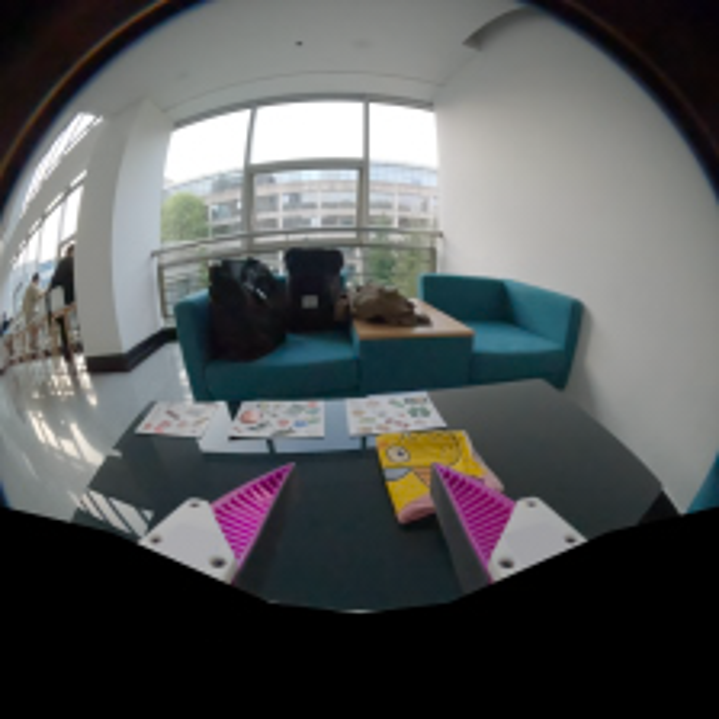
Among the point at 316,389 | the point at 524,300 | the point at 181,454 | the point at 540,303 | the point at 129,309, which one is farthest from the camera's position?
the point at 129,309

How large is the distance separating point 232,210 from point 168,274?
1.085 m

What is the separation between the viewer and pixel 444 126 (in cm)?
209.1

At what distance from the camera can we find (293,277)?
4.424 ft

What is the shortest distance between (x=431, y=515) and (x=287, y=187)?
10.514 ft

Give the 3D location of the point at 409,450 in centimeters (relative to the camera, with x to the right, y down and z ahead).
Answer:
(8.6, 16.2, 46.9)

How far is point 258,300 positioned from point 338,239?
209.8 cm

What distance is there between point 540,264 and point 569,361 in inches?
23.69

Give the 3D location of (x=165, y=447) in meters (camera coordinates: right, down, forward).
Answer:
(-0.418, 0.191, 0.471)

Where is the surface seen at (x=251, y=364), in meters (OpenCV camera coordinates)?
(-0.397, 0.021, 0.982)

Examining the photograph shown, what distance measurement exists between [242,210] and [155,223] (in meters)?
1.158

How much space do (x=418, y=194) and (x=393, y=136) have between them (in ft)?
2.605

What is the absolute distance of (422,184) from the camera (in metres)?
2.652

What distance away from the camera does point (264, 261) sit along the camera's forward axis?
2.820m

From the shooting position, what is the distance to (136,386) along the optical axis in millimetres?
1732

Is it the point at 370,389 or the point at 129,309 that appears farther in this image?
the point at 129,309

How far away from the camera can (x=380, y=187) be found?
2.652 m

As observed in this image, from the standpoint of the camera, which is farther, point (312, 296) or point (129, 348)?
point (129, 348)

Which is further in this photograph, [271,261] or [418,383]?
[271,261]

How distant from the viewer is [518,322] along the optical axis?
1537 mm

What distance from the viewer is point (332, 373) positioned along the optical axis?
1.018 m

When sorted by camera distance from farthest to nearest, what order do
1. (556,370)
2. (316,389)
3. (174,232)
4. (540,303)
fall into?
(174,232)
(540,303)
(556,370)
(316,389)

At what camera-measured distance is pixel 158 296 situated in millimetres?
2640
